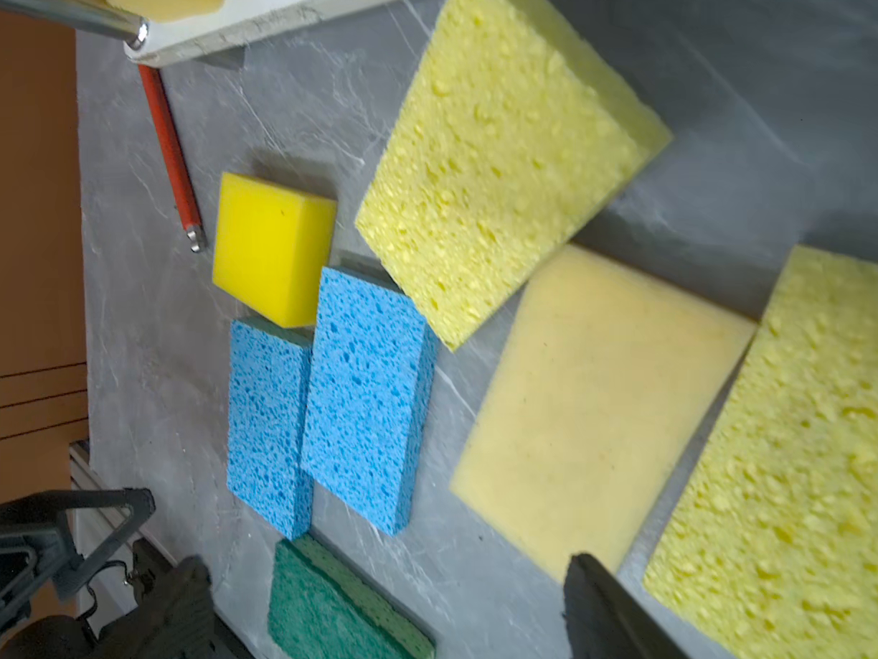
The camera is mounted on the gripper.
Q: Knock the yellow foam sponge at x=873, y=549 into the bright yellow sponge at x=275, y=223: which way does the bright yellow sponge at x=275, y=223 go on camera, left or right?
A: Left
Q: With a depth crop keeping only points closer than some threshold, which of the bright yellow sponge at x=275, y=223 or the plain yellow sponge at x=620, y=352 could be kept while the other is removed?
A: The plain yellow sponge
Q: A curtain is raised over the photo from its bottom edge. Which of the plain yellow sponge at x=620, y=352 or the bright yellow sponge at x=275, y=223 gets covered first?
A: The plain yellow sponge
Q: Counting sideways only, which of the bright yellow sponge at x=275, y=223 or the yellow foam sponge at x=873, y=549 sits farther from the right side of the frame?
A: The bright yellow sponge
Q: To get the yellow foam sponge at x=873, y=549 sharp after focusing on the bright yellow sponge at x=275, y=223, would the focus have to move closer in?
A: Yes
